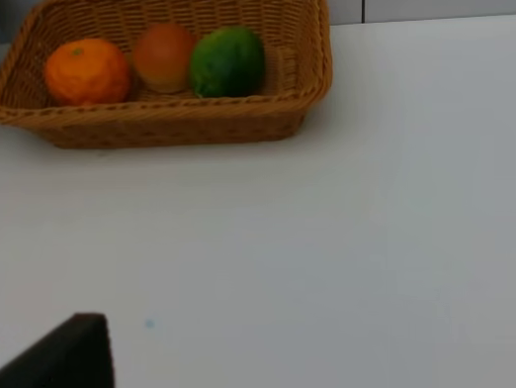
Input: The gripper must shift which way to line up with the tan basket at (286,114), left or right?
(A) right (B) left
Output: B
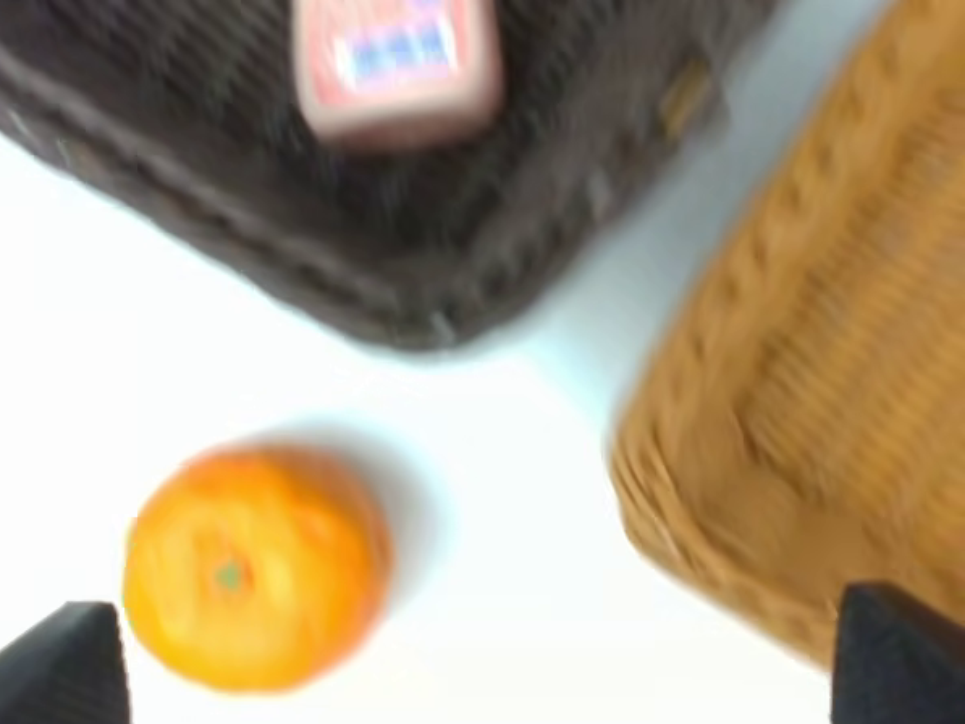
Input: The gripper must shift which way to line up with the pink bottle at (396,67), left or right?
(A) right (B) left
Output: B
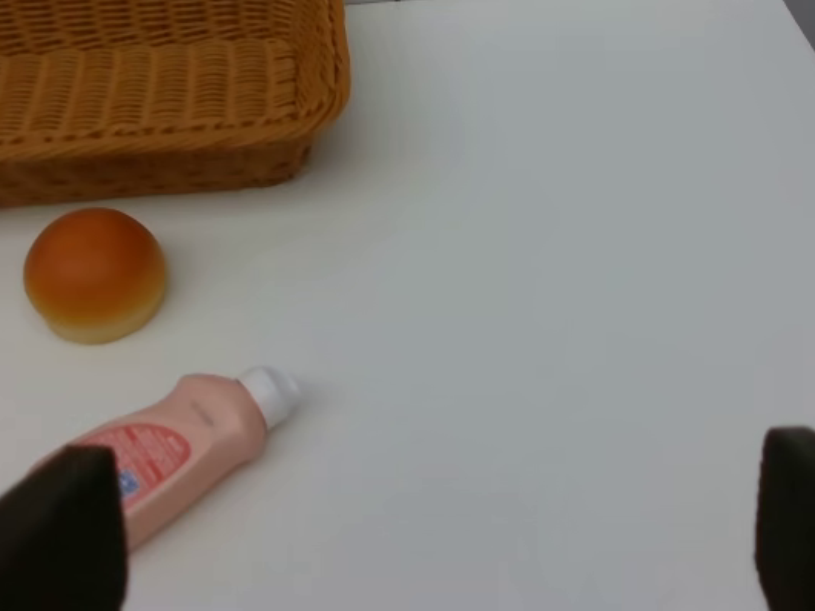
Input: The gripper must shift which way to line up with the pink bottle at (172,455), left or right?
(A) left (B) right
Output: A
